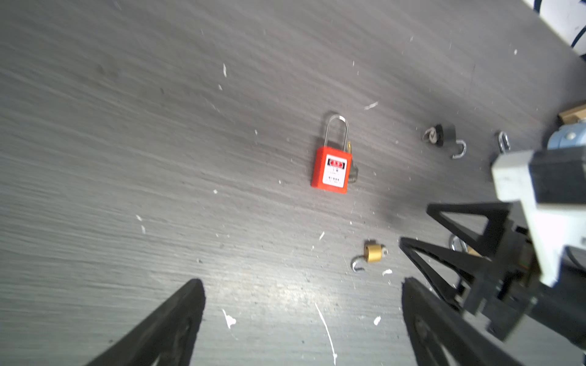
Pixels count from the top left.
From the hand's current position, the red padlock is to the right.
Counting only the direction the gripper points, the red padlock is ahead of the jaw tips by 15.7 centimeters.
